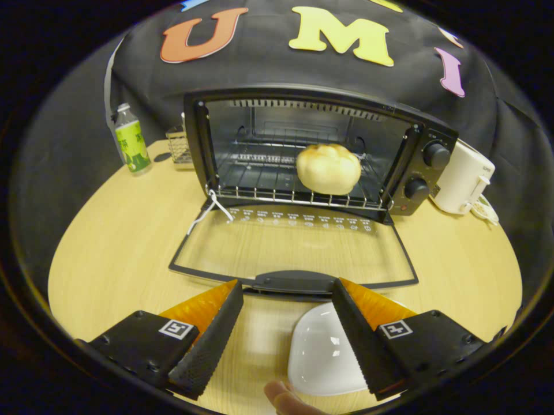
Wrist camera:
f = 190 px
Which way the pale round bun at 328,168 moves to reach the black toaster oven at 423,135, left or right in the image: right.
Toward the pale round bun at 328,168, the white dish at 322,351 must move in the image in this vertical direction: up.
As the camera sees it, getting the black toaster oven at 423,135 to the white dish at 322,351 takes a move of 0.120 m to the left, 0.254 m down and 0.023 m back.
